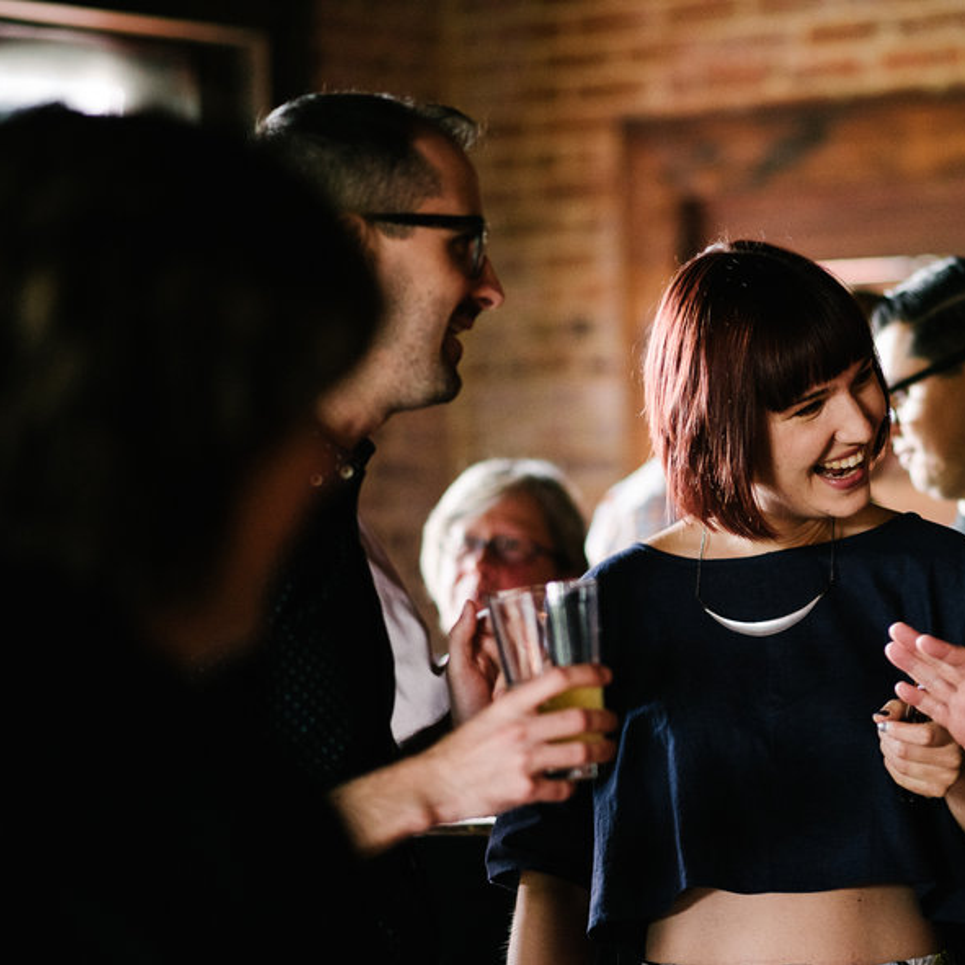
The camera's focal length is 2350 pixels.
How far back from the lens is the woman's navy crop top? Answer: 1.94 metres
Given the surface at x=108, y=188 and the tall drinking glass seen at x=551, y=642, return the one closer to the camera. Answer: the surface at x=108, y=188
In this picture, how far from the camera is the surface at x=231, y=454? Answer: 1.32 metres
the surface at x=727, y=649 or the surface at x=242, y=431 nearer to camera Answer: the surface at x=242, y=431
Tell me how far it is between the tall drinking glass seen at x=551, y=642 and the surface at x=108, y=188. Answer: 0.56 metres
